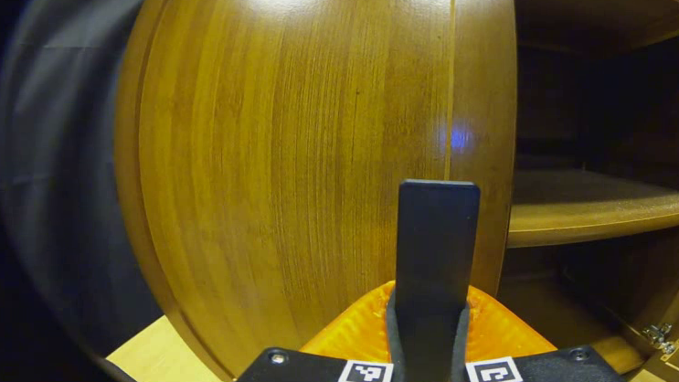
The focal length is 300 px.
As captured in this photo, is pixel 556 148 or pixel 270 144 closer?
pixel 270 144

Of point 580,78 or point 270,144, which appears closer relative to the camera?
point 270,144

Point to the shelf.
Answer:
(602,208)

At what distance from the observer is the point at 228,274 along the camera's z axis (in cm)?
19.8

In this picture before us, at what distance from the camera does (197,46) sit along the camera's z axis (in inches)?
6.67

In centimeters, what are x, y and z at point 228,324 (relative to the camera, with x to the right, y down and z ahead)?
(-10.5, 13.1, 21.6)

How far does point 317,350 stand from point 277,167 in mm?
112

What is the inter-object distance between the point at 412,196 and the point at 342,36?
11.0cm

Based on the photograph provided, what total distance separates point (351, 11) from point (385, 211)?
12.9cm

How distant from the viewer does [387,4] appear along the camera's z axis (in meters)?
0.130

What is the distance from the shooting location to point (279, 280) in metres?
0.186

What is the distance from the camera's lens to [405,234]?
105 millimetres

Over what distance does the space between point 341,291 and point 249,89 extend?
14.7cm

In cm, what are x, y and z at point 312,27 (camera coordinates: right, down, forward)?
(-2.2, -10.3, 14.5)

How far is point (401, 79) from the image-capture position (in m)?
0.137

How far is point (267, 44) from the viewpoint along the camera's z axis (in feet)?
0.509

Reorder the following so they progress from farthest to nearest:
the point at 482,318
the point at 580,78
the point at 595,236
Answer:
the point at 580,78 > the point at 595,236 > the point at 482,318

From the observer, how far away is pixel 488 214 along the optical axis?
0.136 m
